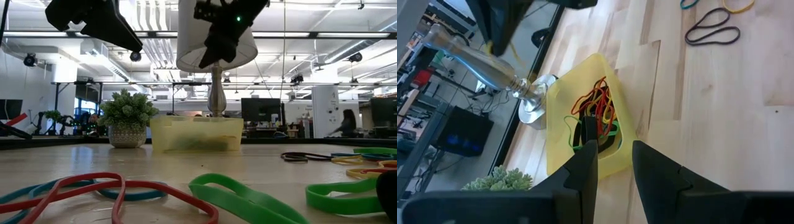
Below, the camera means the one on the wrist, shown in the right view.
the bin at (619, 110) horizontal side vs hand - Right
remaining stroke from the fingertips to the bin at (619, 110) - 15.5 cm
